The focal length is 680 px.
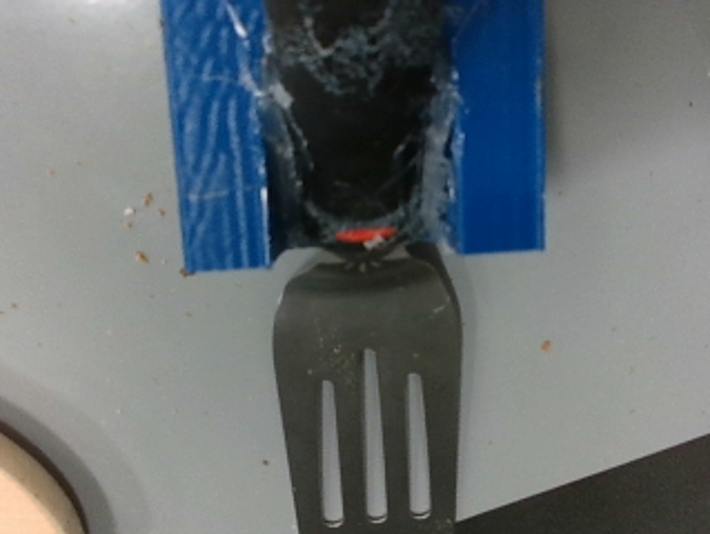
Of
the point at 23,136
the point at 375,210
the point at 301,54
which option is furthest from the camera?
the point at 23,136

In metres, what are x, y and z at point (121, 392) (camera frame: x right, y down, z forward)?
(-0.055, 0.030, 0.162)

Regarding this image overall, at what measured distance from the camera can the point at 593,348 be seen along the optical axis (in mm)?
163

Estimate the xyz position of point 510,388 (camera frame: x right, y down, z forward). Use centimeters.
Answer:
(3.8, 3.0, 16.7)

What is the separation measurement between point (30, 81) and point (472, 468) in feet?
0.447

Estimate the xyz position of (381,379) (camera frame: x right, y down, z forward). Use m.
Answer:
(0.006, 0.026, 0.160)

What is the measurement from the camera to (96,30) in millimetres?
126

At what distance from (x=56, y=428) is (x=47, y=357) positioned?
0.067ft

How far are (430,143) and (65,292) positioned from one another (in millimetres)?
94

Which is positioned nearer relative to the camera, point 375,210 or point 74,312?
point 375,210

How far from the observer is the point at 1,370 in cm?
15.9

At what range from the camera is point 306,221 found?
0.104 metres

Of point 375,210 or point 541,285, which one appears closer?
point 375,210

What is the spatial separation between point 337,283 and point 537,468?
3.11 inches

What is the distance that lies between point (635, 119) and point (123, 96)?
101 mm

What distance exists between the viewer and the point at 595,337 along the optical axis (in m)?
0.162

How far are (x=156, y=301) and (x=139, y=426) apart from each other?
0.117 ft

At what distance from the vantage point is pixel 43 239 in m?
0.145

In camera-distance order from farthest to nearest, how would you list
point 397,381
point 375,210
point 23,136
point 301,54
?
point 397,381
point 23,136
point 375,210
point 301,54

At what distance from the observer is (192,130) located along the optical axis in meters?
0.091

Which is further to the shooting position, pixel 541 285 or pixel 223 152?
pixel 541 285

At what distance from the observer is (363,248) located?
0.109 meters

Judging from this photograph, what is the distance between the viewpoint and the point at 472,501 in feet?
0.603
